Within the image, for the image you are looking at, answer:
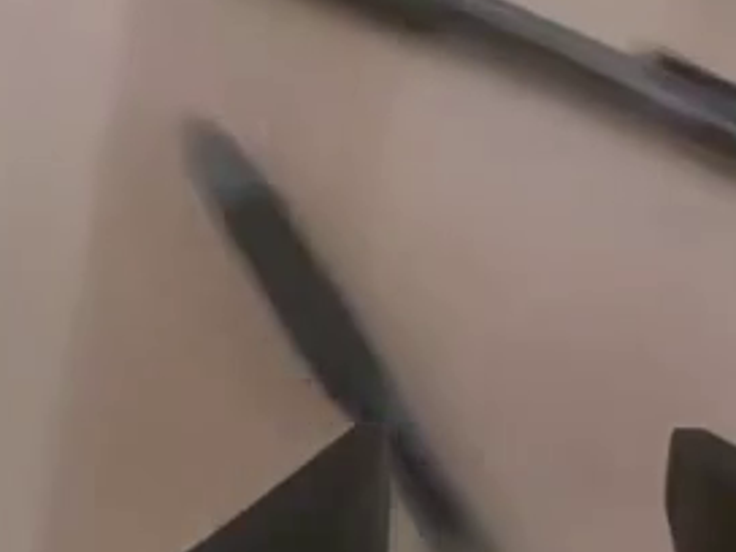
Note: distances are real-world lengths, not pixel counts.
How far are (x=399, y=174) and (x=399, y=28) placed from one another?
0.025 m

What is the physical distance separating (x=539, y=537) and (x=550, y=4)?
0.095m

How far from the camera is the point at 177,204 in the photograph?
0.518ft

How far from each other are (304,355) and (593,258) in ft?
0.178

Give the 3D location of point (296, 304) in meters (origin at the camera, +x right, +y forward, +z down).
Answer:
(-0.012, 0.151, 0.005)

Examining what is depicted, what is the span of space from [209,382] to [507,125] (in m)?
0.070

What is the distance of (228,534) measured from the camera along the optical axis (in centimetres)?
7.5

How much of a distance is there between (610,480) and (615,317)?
0.097ft

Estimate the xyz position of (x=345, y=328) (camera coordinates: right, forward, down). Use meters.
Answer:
(-0.004, 0.154, 0.009)

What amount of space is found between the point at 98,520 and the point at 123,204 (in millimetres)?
56

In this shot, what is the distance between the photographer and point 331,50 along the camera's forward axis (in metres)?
0.158

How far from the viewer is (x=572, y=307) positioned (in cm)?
15.5

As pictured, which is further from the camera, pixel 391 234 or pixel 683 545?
pixel 391 234

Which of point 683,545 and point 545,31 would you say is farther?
point 545,31

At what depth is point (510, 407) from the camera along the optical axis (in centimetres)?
15.5

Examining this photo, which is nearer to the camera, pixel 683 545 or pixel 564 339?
pixel 683 545

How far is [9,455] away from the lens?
0.158m

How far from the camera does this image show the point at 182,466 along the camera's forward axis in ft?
0.514

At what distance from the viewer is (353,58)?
15.7 centimetres

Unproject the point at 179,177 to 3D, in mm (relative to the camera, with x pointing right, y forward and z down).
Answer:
(-32, 158, -17)

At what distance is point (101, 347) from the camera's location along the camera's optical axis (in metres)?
0.158
